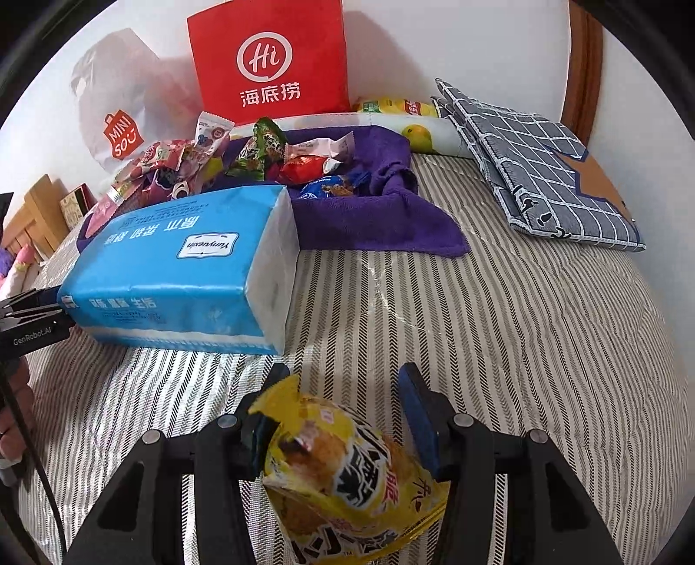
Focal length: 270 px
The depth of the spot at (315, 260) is 7 inches.
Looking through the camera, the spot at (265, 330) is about 4 inches away.
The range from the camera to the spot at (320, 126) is 11 inches.
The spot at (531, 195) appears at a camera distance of 7 inches.
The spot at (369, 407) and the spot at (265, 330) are 2 inches apart.
